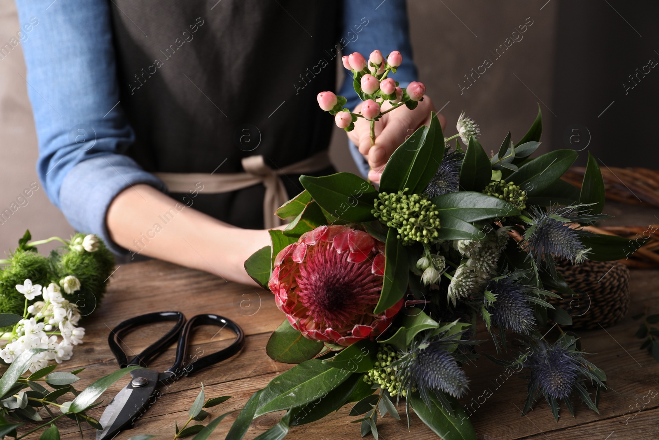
Input: How far from the camera would you say the pink protea flower seen at x=333, y=284 is? [centimeters]
Output: approximately 58.5cm
Input: What's the range from the camera to pixel x=412, y=348? [centimeters]
Output: approximately 57.6cm
Input: Can you measure pixel x=412, y=348 to pixel x=372, y=250? [centimeters]
Output: approximately 9.7cm
Input: At what distance from the camera does the dark green leaf seen at x=300, y=386 appear? [centimeters]
Output: approximately 59.5cm
Input: Is it more than 40cm from the camera to pixel x=372, y=250?
Output: yep
